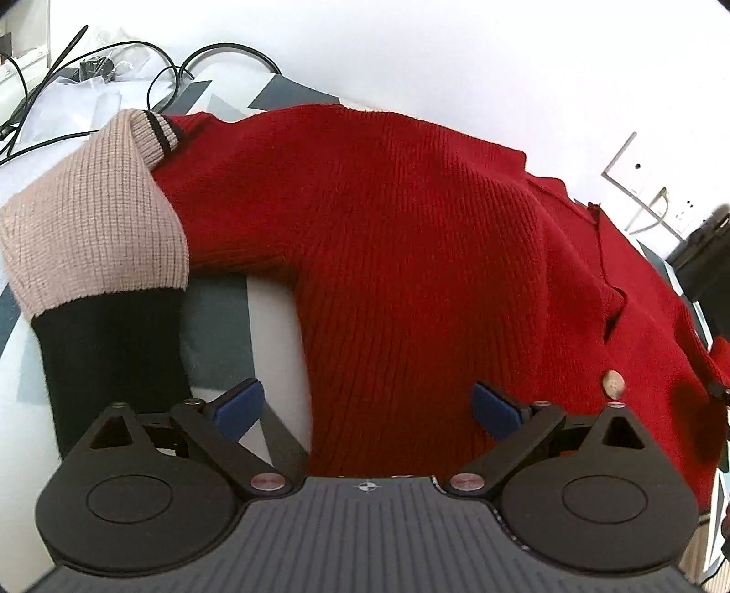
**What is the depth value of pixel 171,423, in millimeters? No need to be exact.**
80 millimetres.

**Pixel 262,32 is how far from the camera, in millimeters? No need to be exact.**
323 millimetres.

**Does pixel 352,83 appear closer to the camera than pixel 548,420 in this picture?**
No.

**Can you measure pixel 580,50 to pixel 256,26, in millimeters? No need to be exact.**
421 millimetres.

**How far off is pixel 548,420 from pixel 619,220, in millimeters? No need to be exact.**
570 millimetres.

